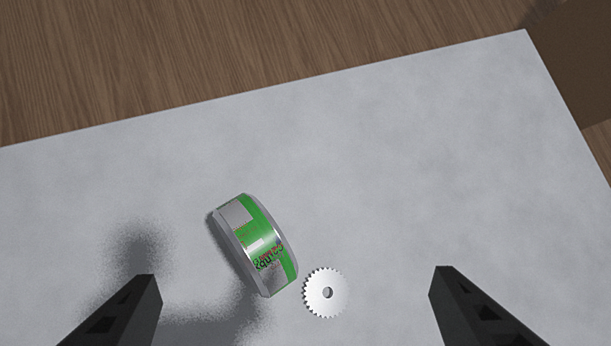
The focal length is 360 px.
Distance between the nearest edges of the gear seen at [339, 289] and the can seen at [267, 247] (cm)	2.5
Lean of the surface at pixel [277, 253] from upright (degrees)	70
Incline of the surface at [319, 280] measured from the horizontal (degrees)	0
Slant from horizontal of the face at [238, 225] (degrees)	24
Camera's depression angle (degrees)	70
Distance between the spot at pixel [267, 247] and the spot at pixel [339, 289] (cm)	11.4
